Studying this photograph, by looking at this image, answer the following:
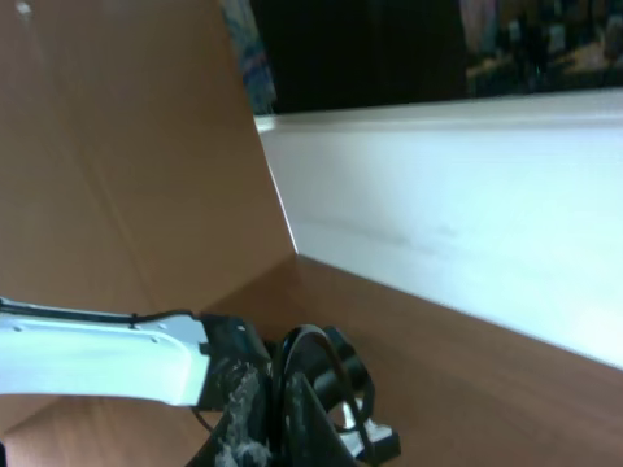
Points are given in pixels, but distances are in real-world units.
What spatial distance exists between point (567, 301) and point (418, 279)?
284 mm

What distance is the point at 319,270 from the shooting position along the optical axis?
1.100m

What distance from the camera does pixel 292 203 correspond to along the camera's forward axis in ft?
3.721

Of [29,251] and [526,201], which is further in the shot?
[29,251]

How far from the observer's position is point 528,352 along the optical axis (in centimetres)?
71.0

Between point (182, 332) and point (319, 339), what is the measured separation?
0.128m

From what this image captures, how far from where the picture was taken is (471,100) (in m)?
0.668

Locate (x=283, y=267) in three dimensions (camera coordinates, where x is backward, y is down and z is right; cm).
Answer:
(-116.3, 9.5, -7.8)

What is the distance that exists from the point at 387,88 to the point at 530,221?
0.455 metres

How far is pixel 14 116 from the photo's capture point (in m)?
0.751

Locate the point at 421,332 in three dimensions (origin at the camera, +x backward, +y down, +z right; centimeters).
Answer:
(-80.9, 18.7, 20.5)

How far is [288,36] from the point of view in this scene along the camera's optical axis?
3.334 ft

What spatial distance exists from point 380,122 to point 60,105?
62.5 centimetres

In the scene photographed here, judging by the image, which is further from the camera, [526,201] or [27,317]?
[526,201]

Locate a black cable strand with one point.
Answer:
[336,359]

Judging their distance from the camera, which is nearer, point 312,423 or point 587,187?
point 312,423

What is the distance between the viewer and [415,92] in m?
0.926

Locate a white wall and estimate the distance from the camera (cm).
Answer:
(492, 195), 68.1 cm

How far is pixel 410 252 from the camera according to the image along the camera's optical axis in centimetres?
87.6
